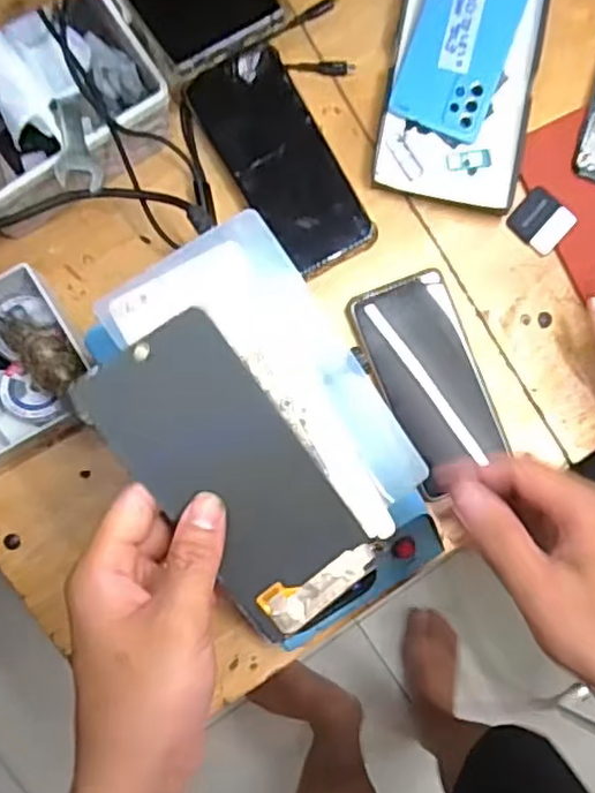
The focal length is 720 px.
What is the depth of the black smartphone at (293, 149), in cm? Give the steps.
Edge pixels: (222, 62), (335, 263)
True size parallel to the image plane ≈ 17.1 cm
Size in pixels = √((335 - 222)² + (263 - 62)²) = 231 px
Distance from the camera = focal length × true size / size in pixels = 720 × 17.1 / 231 = 53.3 cm
